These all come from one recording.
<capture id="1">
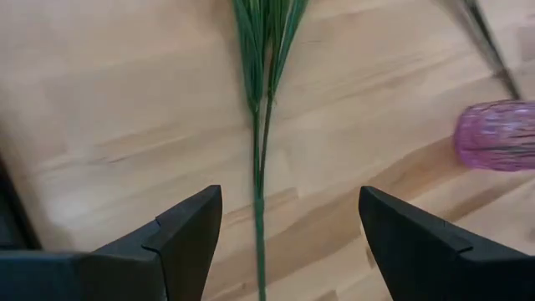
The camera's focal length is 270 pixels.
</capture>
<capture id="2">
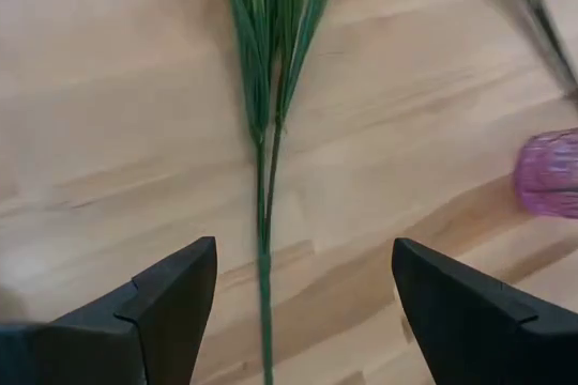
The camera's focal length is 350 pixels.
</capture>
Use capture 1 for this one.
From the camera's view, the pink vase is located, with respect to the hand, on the right.
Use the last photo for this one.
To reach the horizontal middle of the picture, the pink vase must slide left.
